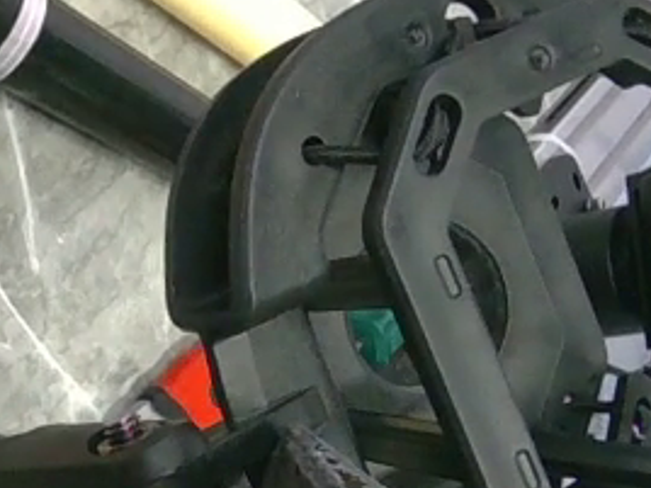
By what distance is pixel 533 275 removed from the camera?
204 mm

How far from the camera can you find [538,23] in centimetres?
15.8

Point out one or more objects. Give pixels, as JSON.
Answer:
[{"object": "mount", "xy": [448, 217]}]

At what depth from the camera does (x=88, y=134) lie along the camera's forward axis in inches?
14.74

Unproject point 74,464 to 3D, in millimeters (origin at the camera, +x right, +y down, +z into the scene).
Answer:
(-35, 31, 143)

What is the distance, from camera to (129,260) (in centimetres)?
38.5

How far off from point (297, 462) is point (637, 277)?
396 mm

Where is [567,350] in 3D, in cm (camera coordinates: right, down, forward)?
(4.3, 2.0, 20.6)

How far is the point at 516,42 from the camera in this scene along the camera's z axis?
0.157 m

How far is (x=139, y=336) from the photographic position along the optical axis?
1.250 feet

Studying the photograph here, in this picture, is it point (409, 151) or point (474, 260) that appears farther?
point (474, 260)

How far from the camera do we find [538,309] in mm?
204

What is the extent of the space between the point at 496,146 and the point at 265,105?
0.059 metres

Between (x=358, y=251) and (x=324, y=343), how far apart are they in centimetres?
1.6

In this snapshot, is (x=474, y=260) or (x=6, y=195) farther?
(x=6, y=195)

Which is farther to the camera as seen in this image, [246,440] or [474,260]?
[474,260]

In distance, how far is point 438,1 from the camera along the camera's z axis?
161 mm

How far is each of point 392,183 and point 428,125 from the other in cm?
1.2
